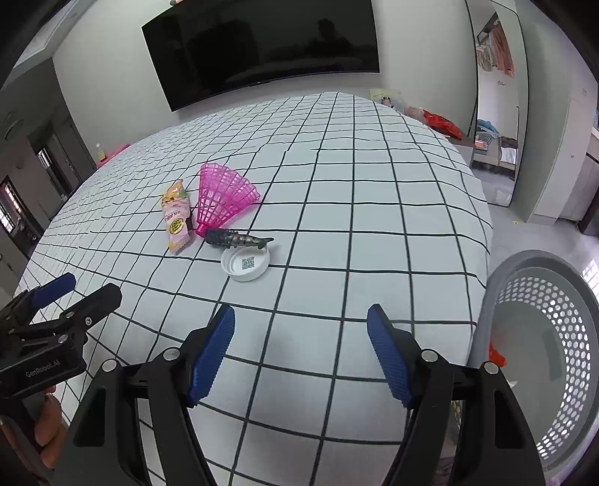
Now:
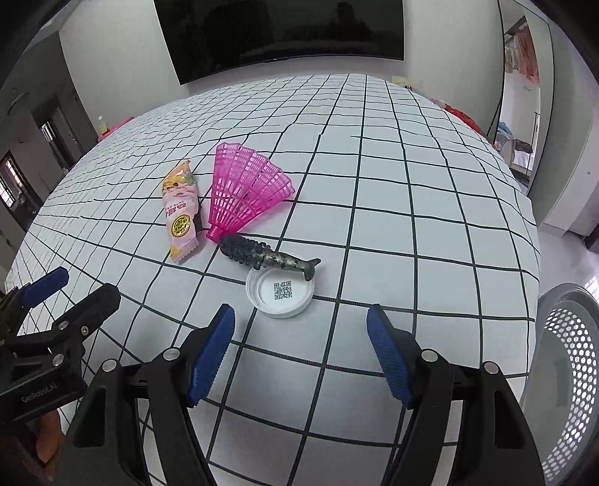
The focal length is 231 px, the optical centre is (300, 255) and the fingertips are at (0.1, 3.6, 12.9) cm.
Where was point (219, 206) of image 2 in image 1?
[203, 209]
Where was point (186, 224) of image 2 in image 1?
[180, 225]
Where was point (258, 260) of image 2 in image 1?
[228, 240]
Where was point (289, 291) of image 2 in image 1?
[252, 263]
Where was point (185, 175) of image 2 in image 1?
[179, 191]
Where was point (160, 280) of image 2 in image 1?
[161, 269]
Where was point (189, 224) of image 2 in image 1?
[182, 224]
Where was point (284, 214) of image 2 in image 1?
[253, 212]
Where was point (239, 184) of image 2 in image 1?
[217, 192]
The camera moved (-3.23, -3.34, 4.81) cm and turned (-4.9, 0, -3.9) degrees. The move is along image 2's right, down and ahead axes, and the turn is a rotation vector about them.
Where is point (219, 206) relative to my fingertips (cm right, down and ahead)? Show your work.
Match in image 1: (203, 209)
Lens distortion: too large to triangulate
Depth ≈ 15.3 cm
Right of the camera ≈ -5.7 cm
Down from the camera ≈ -3.4 cm
From the fingertips = (right, down, depth) − fingertips = (-5.7, -3.4, 15.3) − (0.1, 3.6, 12.9) = (-5.8, -7.0, 2.4) cm
Between the fingers? no
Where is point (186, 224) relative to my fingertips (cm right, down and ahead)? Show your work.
Match in image 1: (180, 225)
Lens distortion: too large to triangulate
Depth ≈ 15.8 cm
Right of the camera ≈ -8.7 cm
Down from the camera ≈ -2.3 cm
From the fingertips = (right, down, depth) − fingertips = (-8.7, -2.3, 15.8) − (0.1, 3.6, 12.9) = (-8.8, -5.9, 2.9) cm
Between the fingers? no
